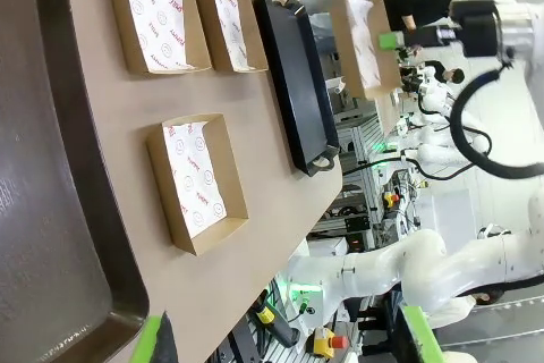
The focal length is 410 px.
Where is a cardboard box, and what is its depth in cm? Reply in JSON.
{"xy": [222, 178], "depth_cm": 53.0}
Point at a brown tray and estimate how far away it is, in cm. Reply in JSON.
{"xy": [33, 286], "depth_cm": 26.0}
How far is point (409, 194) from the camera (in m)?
2.81
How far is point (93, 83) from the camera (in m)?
0.35
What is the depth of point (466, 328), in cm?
382.5
